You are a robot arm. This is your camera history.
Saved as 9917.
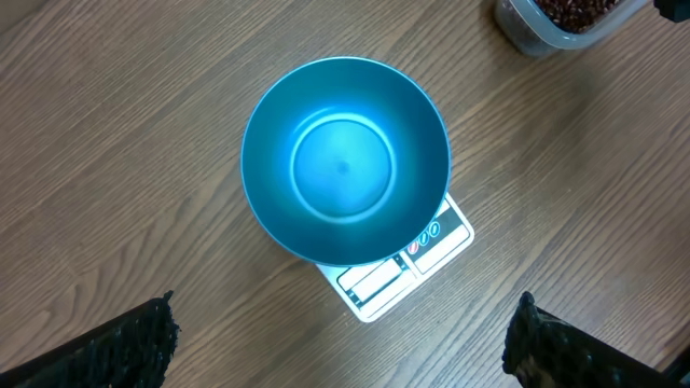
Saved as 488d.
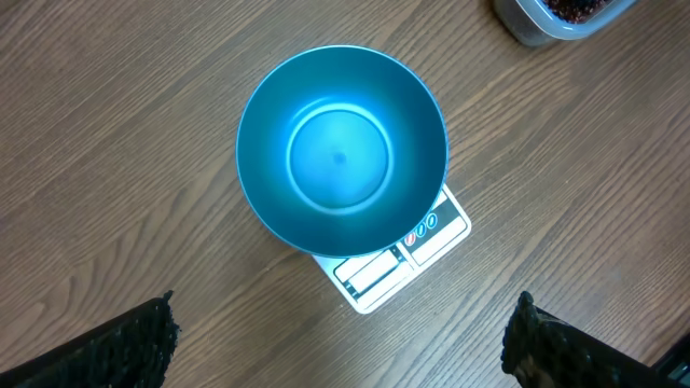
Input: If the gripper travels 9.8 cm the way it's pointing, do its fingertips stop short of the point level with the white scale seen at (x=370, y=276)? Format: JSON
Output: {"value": true}
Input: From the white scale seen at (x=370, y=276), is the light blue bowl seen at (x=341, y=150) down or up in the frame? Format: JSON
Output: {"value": "up"}
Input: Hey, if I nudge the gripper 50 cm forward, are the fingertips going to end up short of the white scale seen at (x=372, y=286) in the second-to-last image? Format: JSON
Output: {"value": false}
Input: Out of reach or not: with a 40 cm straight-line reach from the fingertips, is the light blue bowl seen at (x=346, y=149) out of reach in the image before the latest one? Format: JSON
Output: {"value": false}
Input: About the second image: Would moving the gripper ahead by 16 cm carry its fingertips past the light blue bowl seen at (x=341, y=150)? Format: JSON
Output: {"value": false}
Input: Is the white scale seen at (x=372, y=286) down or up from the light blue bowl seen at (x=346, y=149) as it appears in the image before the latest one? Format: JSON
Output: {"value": "down"}
